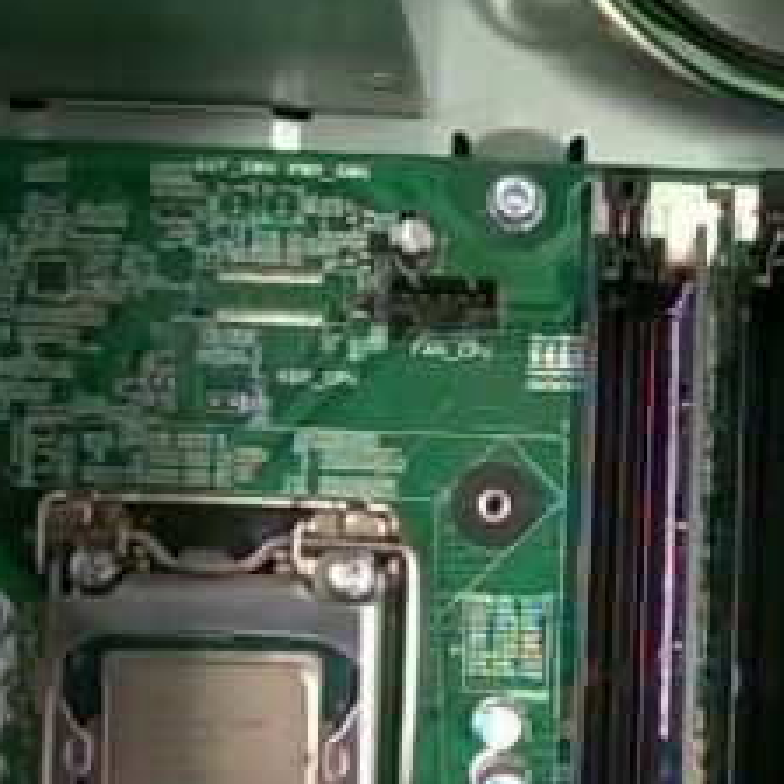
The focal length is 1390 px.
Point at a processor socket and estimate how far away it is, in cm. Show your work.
Location: (218, 750)
Endpoints: (98, 767), (315, 773)
Apparent size = sqrt((315 - 98)^2 + (773 - 767)^2) = 217 px
True size ≈ 3.0 cm
Distance = focal length * true size / apparent size = 1390 * 3.0 / 217 = 19.2 cm
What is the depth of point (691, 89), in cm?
20.8
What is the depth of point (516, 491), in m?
0.197
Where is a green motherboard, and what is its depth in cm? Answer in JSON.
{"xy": [183, 330], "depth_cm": 19.6}
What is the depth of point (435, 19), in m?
0.201
